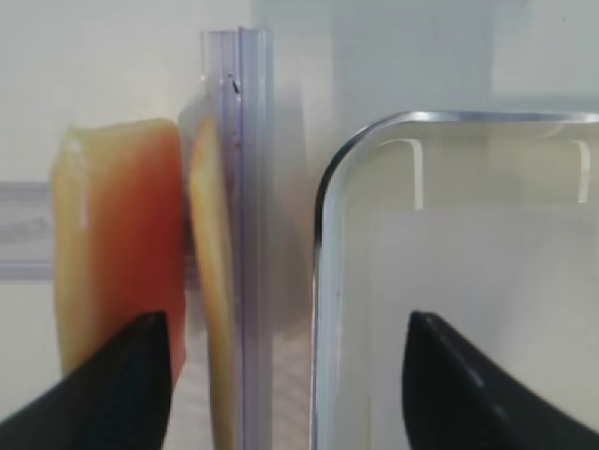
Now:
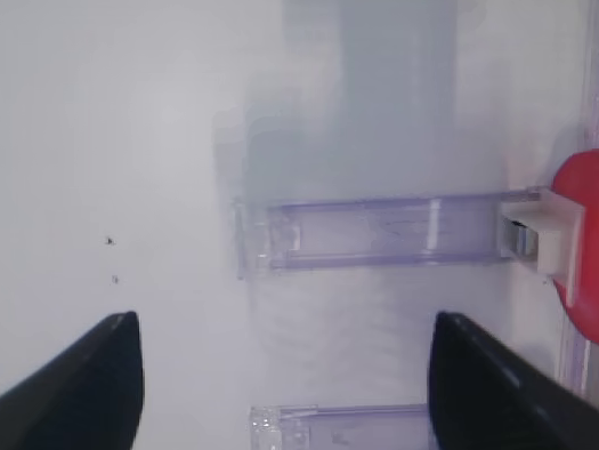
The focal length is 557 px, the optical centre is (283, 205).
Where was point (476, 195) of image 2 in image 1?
out of view
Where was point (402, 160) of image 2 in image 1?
out of view
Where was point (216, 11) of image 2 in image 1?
out of view
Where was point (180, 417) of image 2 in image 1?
out of view
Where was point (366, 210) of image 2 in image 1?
out of view
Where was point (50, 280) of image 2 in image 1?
out of view
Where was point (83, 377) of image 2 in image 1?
on the gripper
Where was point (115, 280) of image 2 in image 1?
out of view
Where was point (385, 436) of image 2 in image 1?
out of view
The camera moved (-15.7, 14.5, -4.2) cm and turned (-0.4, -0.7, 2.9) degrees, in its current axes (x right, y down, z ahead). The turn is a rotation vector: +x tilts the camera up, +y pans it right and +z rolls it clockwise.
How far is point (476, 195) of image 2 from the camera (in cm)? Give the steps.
Same point in image 1: out of view, so can't triangulate
Depth by eye ≈ 27.0 cm
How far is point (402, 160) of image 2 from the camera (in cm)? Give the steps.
Same point in image 1: out of view, so can't triangulate
Depth by eye ≈ 26.6 cm
